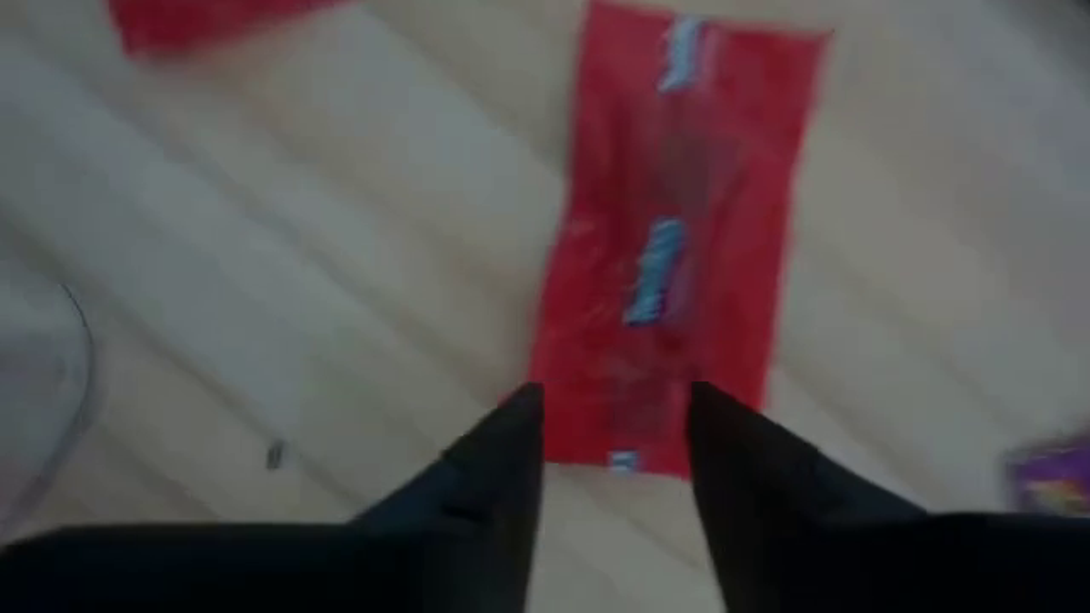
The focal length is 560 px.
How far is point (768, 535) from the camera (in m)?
0.070
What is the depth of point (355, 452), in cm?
13.6
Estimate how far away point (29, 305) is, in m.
0.129
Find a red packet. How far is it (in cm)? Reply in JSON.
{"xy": [656, 317], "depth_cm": 13.1}
